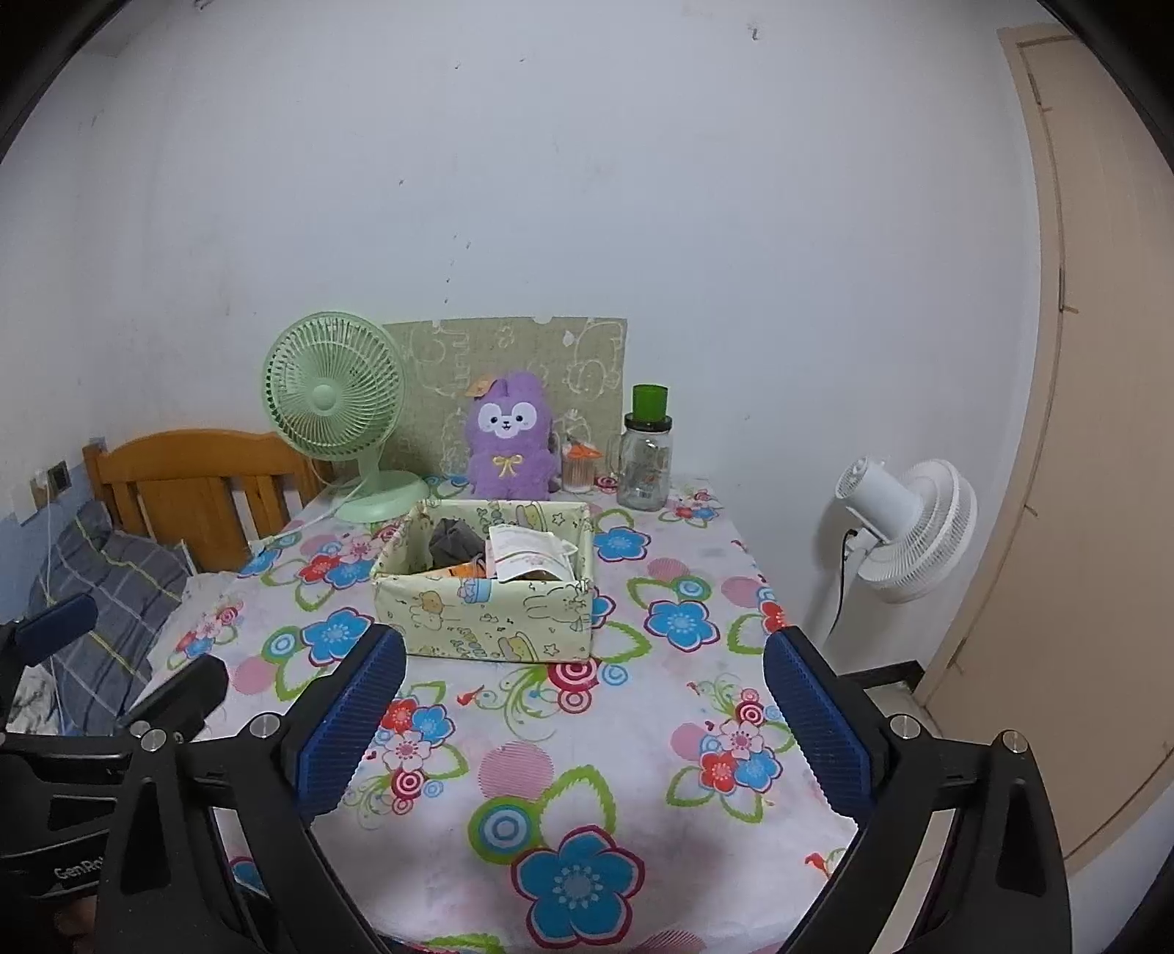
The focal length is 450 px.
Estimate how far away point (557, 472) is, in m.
0.763
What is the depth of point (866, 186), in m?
0.574
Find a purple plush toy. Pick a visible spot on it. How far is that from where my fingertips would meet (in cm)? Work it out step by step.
Where the fingertips would meet: pixel (587, 627), depth ≈ 12.9 cm
Purple plush toy: pixel (511, 435), depth ≈ 67.7 cm
Forward = object depth - fingertip depth = 67.7 - 12.9 = 54.8 cm
Right of the fingertips ≈ -11.2 cm
Down from the fingertips ≈ -13.8 cm
Distance = √(forward² + right² + down²) = √(54.8² + (-11.2)² + (-13.8)²) = 57.6 cm
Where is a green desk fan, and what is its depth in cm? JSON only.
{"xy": [338, 412], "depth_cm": 53.1}
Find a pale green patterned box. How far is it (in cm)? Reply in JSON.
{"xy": [485, 613], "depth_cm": 37.1}
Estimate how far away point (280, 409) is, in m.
0.519
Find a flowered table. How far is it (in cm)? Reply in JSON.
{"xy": [610, 742], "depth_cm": 32.8}
